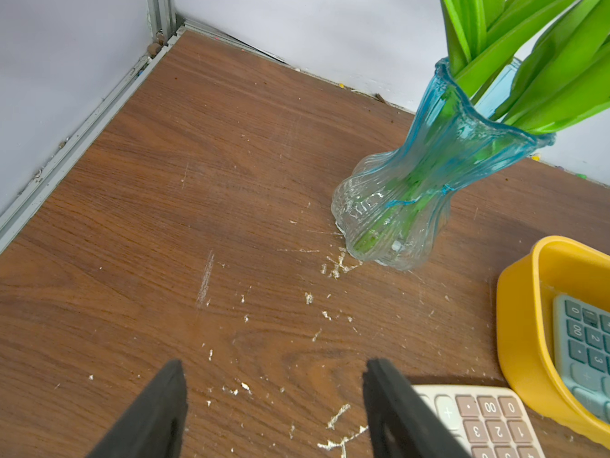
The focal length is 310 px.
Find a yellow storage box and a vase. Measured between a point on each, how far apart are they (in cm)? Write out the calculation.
Yellow storage box: pixel (562, 268), depth ~ 33.9 cm
Vase: pixel (392, 202), depth ~ 27.6 cm
Gap in the image plane ~ 22.5 cm
Depth gap = 33.9 - 27.6 = 6.3 cm
Distance = sqrt(gap in the image plane**2 + depth gap**2) = sqrt(22.5**2 + 6.3**2) = 23.4 cm
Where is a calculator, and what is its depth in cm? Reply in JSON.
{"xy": [483, 415], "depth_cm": 26.5}
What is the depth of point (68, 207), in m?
0.312
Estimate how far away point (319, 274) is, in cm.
32.2
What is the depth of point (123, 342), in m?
0.264
